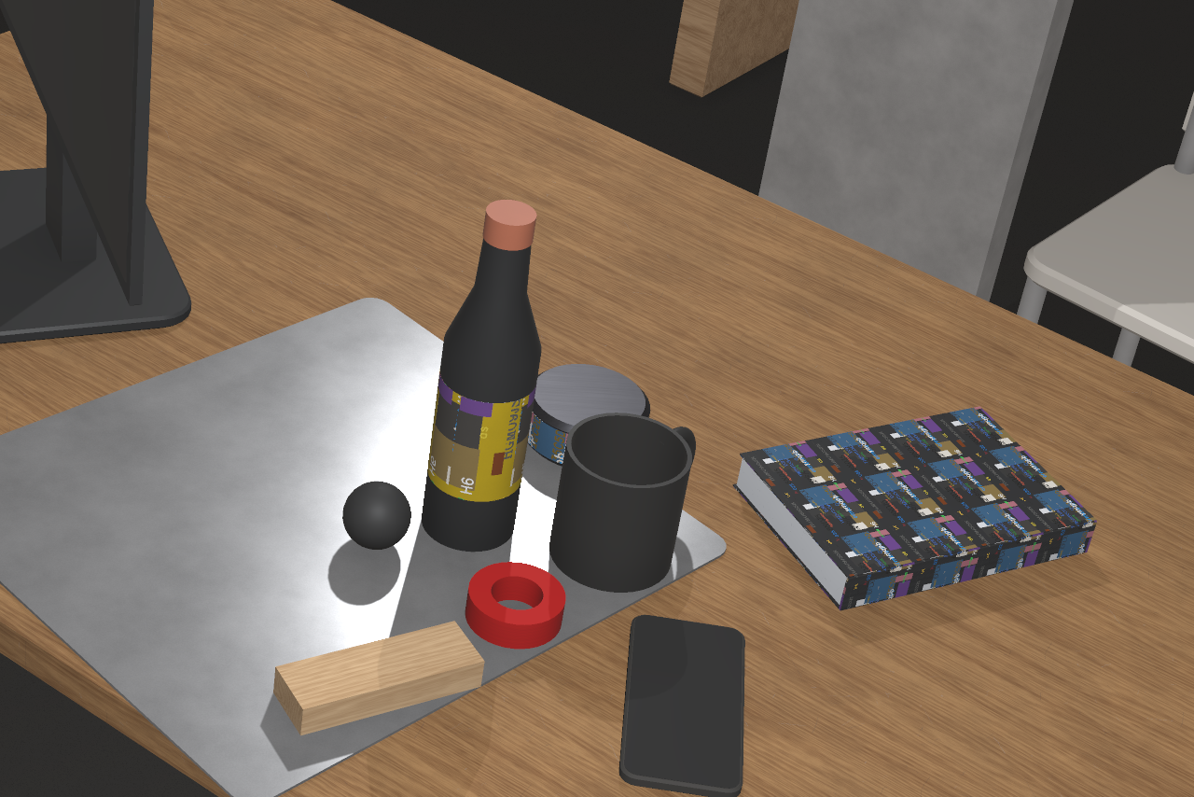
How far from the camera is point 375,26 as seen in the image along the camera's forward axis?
206.8 centimetres

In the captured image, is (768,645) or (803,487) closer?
(768,645)

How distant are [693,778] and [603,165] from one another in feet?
2.387

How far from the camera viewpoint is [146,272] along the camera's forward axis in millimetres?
1665

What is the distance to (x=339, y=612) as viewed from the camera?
1.399m

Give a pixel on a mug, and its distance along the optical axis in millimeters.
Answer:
(615, 516), 1419 millimeters

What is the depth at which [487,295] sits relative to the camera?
1377mm

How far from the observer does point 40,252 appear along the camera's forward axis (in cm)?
166.6

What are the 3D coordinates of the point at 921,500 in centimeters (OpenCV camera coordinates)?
(21.5, 6.8, 153.8)

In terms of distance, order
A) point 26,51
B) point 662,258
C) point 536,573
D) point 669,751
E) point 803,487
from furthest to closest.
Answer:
point 662,258 > point 26,51 > point 803,487 > point 536,573 > point 669,751

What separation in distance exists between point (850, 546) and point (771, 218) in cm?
46.4

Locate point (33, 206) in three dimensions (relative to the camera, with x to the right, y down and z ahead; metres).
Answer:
(-0.417, -0.142, 1.716)

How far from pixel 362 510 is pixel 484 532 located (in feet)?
0.267

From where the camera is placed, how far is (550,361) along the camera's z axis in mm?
1662

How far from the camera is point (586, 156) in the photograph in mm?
1924

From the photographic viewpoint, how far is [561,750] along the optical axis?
4.364ft

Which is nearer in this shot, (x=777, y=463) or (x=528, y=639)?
(x=528, y=639)

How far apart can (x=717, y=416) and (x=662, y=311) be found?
0.136 meters
